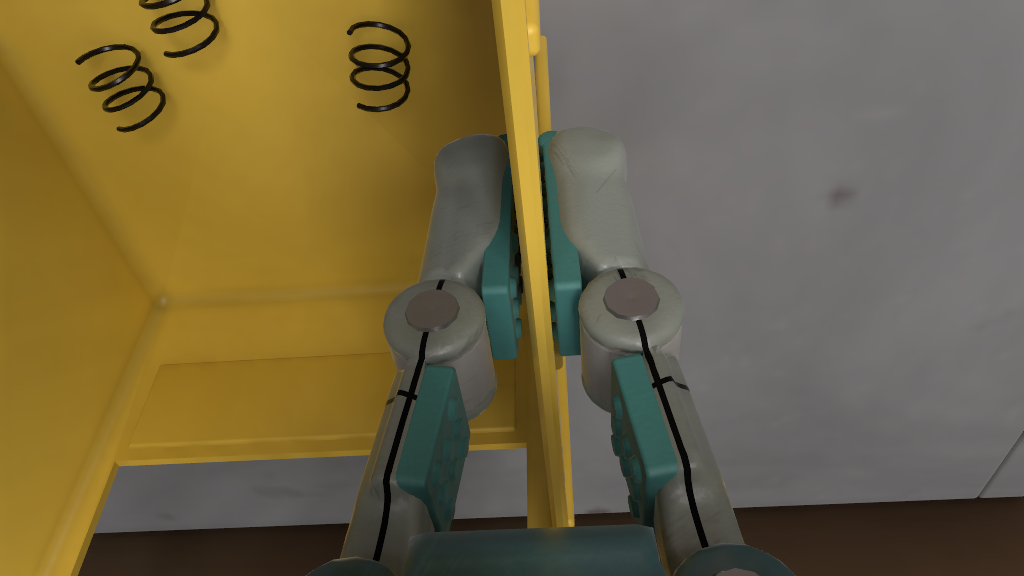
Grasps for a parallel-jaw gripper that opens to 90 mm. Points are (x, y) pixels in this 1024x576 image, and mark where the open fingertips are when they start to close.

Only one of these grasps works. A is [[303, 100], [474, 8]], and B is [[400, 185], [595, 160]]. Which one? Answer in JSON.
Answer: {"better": "A", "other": "misses"}

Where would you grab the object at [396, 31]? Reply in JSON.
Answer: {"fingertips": [[308, 47], [454, 60]]}

